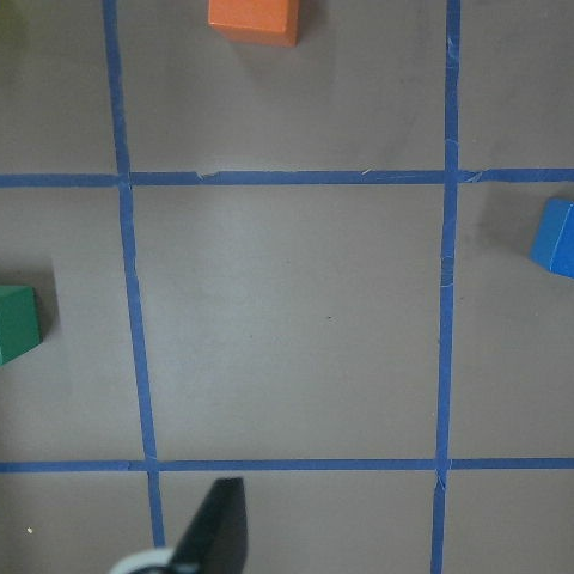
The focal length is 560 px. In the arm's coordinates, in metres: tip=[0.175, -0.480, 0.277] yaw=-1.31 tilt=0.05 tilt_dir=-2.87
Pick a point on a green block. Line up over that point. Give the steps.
Green block: at (12, 331)
Going straight down, the gripper lands at: (385, 303)
Error right in the picture ~ -0.276 m
Error up in the picture ~ -0.008 m
Picture right, in the arm's axes = (cos(yaw), sin(yaw)) = (cos(-1.31), sin(-1.31)) = (0.258, -0.966)
Picture up, in the arm's axes = (-sin(yaw), cos(yaw)) = (0.966, 0.258)
Move = error right * picture right + error up * picture up = -0.276 * (0.258, -0.966) + (-0.008) * (0.966, 0.258) = (-0.079, 0.265) m
Goal = tip + move = (0.175, -0.480) + (-0.079, 0.265) = (0.096, -0.215) m
Length of the move = sqrt((-0.079)**2 + 0.265**2) = 0.277 m
Lined up to begin with (within 0.02 m)? 0.277 >= 0.02, so no
